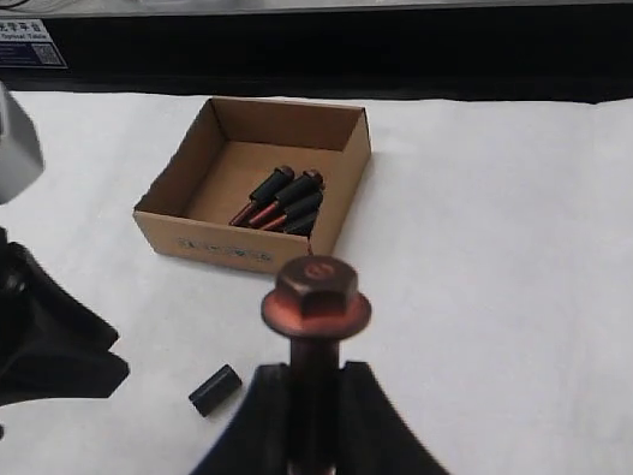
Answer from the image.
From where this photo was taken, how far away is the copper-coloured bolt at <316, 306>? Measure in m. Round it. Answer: 0.10 m
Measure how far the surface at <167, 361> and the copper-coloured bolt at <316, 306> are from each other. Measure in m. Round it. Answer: 0.36 m
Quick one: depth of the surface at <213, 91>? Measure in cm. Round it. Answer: 65 cm
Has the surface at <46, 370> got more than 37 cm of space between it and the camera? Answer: No
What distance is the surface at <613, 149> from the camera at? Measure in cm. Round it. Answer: 48 cm
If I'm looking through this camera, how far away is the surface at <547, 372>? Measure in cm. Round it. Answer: 38 cm
